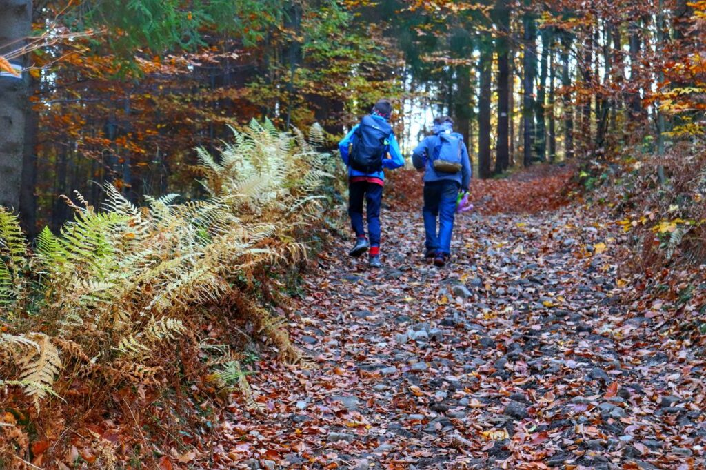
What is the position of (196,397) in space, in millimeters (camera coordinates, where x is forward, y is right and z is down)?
(5152, -1208, 1261)

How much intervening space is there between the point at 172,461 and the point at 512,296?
543cm

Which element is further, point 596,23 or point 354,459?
point 596,23

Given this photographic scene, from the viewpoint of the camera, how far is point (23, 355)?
3.87 m

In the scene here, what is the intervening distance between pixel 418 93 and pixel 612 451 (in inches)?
524

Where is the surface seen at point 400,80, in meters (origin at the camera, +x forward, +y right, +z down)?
(20.33, 1.46, -4.70)

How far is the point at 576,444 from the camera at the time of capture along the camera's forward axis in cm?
477

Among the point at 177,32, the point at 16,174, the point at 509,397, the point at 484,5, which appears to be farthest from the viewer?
the point at 484,5

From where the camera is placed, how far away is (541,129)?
93.7 feet

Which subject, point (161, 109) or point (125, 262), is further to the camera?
point (161, 109)

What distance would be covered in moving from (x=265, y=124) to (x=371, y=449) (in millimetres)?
6990

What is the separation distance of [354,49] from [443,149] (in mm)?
6403

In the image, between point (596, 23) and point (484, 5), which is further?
point (484, 5)

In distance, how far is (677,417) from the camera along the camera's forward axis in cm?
512

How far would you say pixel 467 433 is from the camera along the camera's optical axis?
17.0 ft

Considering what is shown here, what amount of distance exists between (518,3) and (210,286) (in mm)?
17082

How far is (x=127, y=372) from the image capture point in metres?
4.23

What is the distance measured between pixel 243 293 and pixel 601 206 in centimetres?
834

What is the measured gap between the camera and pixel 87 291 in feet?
14.2

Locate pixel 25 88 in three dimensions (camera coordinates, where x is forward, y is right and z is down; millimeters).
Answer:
(7160, -3517, -1575)

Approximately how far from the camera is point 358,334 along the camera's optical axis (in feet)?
24.6

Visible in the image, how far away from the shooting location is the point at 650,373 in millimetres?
6000

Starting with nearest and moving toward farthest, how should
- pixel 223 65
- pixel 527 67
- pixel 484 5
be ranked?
pixel 223 65
pixel 484 5
pixel 527 67
